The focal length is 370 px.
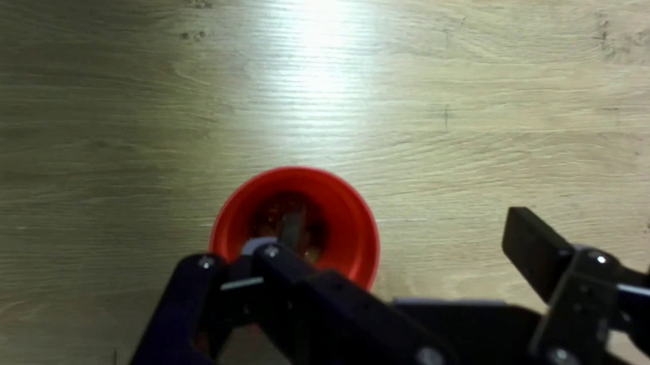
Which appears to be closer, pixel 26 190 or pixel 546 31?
pixel 26 190

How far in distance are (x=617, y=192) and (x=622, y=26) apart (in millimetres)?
143

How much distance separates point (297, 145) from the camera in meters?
0.271

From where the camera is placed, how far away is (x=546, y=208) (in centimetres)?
29.8

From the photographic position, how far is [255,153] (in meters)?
0.266

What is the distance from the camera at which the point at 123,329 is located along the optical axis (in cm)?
24.6

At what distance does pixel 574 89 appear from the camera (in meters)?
0.308

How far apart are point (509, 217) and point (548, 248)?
0.101 feet

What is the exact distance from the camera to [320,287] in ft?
0.303

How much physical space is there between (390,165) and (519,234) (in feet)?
0.462

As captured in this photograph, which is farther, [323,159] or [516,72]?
[516,72]

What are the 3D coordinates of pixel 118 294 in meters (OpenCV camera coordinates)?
(-0.139, 0.074, 0.247)

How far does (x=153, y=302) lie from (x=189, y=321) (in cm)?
19.0

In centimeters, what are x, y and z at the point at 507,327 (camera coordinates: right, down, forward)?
(4.3, 3.5, 8.9)

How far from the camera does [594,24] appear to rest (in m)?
0.315

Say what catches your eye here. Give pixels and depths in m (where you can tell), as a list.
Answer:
- table (483, 126): 0.294 m
- cup (350, 223)

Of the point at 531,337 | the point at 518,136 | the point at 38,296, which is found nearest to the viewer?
the point at 531,337

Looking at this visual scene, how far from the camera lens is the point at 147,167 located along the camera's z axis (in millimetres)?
255
